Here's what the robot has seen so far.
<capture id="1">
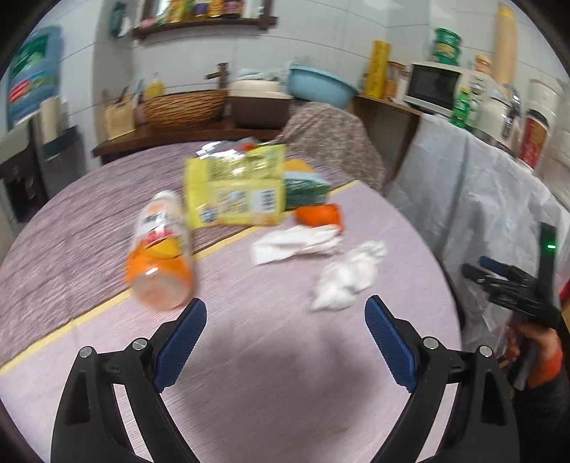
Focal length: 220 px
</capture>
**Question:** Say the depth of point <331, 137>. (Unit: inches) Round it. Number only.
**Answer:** 31

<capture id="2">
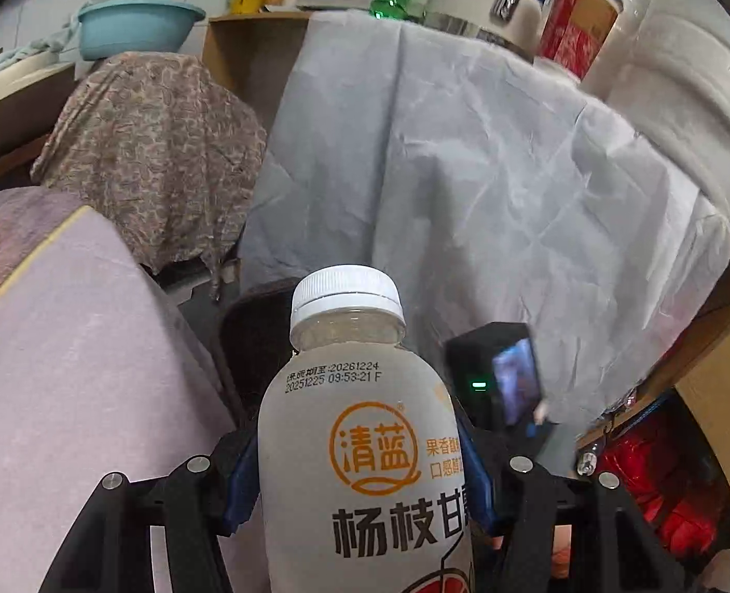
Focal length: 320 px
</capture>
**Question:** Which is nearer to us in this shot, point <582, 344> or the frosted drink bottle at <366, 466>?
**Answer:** frosted drink bottle at <366, 466>

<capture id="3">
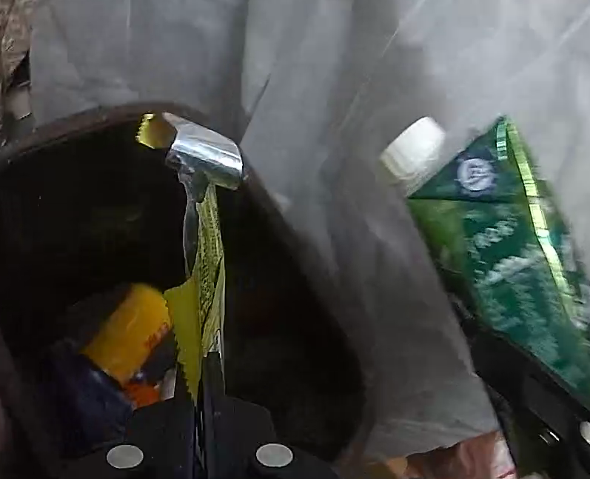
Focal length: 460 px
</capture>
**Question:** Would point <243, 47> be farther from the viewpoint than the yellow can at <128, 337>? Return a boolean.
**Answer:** False

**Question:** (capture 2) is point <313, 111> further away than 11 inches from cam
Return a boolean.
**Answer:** True

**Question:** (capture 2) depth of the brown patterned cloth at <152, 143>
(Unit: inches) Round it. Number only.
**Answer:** 20

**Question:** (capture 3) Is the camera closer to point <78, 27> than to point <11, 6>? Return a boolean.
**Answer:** True

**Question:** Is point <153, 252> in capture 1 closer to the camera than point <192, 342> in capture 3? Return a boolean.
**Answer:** False

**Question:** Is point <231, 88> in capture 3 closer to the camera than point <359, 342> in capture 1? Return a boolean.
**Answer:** False

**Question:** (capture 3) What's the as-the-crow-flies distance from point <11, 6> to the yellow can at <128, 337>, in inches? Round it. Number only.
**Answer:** 24

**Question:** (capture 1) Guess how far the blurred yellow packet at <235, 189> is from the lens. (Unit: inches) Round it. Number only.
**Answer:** 10

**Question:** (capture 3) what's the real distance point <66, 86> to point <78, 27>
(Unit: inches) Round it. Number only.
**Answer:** 5

